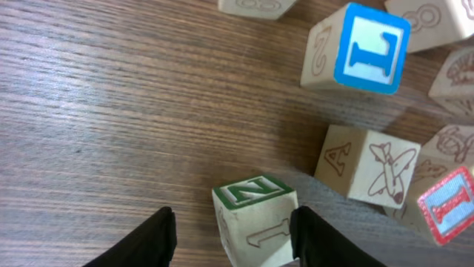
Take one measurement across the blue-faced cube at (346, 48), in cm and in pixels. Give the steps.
Real span ≈ 4.2 cm
Edge pixels: (308, 41), (404, 59)
Span in the image = √((404 − 308)² + (59 − 41)²) = 98 px
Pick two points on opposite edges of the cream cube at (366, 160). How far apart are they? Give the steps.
Real span ≈ 2.9 cm
Edge pixels: (356, 199), (375, 132)
Span in the image = √((375 − 356)² + (199 − 132)²) = 70 px
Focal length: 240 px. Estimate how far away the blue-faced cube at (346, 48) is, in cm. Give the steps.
Distance from the camera = focal length × real span / span in the image = 240 × 4.2 / 98 = 10.3 cm
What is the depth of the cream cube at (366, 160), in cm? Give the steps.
Distance from the camera = focal length × real span / span in the image = 240 × 2.9 / 70 = 9.9 cm
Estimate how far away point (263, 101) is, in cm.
12.2
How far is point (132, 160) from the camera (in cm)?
11.6
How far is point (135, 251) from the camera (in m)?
0.061
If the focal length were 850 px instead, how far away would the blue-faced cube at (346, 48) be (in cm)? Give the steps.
Distance from the camera = focal length × real span / span in the image = 850 × 4.2 / 98 = 36.4 cm
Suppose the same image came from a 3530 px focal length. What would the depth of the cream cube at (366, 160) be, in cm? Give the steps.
Distance from the camera = focal length × real span / span in the image = 3530 × 2.9 / 70 = 146.2 cm
